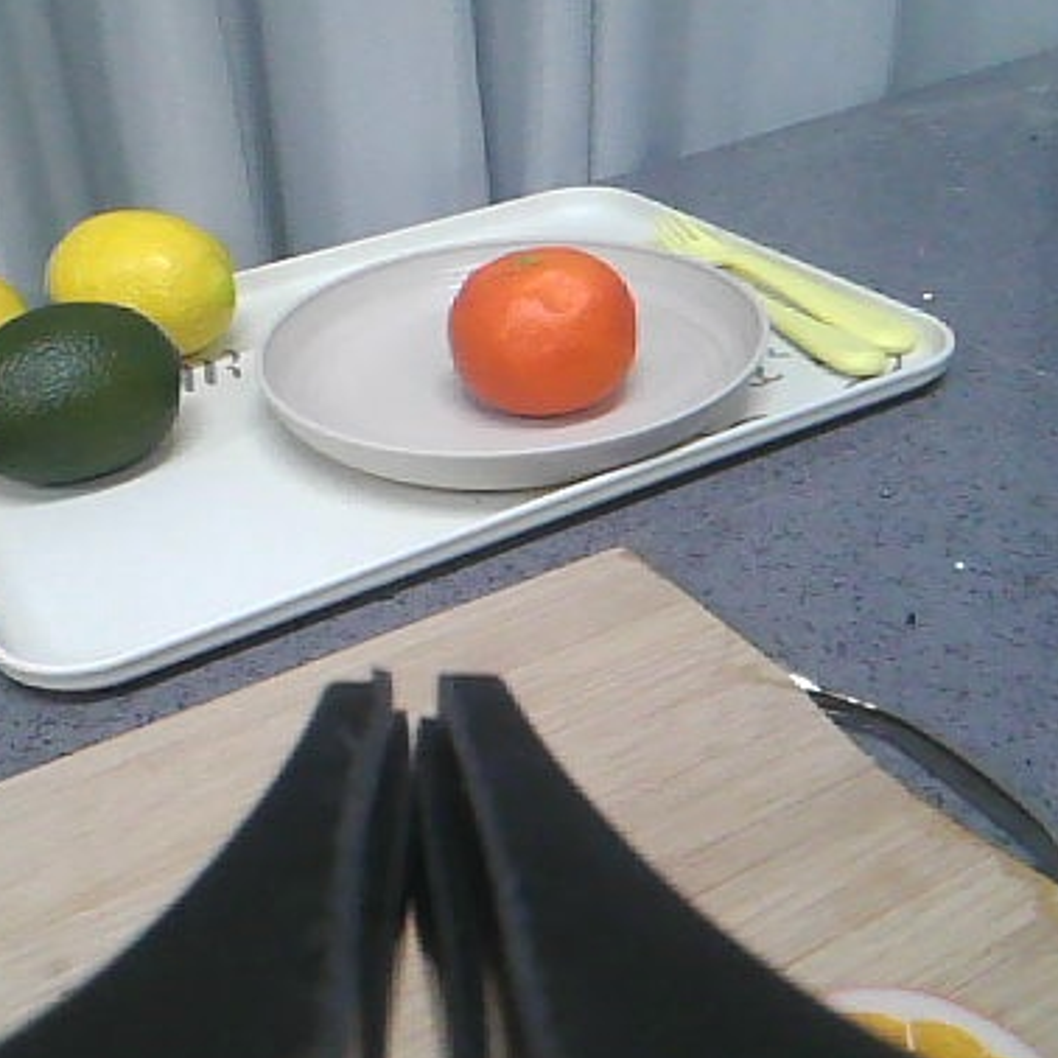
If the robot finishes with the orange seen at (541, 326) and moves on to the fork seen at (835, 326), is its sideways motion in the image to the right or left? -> Right
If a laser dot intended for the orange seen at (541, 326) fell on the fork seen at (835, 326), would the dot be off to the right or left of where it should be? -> Right
